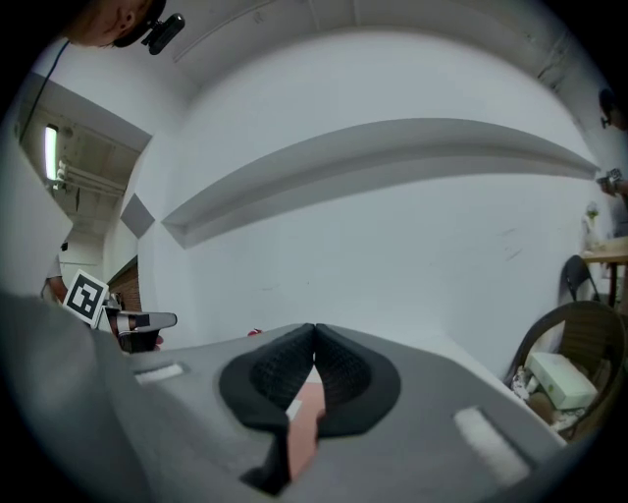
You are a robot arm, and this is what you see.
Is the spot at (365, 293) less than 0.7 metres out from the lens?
Yes.
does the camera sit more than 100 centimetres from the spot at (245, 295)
No.
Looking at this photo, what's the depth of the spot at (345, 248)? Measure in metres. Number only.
0.519
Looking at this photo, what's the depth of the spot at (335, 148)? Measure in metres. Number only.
0.481
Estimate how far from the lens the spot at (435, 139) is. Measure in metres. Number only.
0.419
